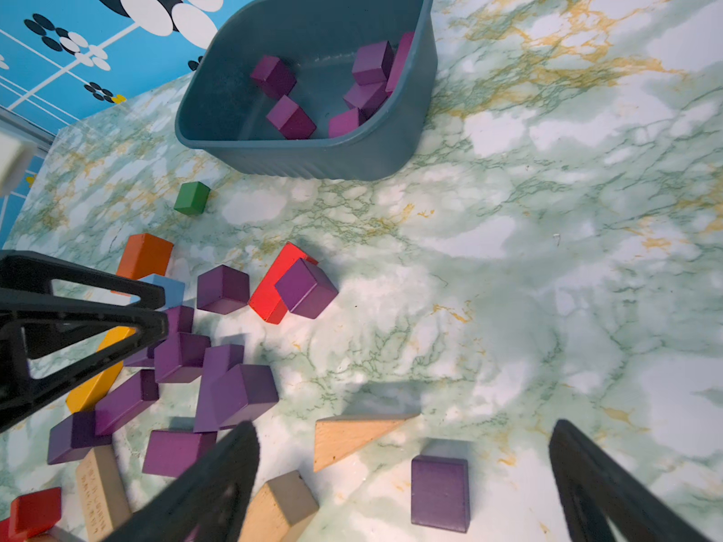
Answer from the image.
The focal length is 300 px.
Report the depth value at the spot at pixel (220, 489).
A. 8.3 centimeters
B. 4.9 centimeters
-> A. 8.3 centimeters
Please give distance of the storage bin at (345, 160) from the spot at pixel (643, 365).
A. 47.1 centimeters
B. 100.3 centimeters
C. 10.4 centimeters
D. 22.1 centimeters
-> D. 22.1 centimeters
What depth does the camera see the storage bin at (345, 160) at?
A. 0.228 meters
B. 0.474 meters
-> A. 0.228 meters
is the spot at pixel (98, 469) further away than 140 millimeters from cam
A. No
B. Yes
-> B. Yes
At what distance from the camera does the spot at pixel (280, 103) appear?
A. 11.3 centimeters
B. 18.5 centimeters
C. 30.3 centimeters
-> C. 30.3 centimeters
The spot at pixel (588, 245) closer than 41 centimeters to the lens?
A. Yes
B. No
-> A. Yes
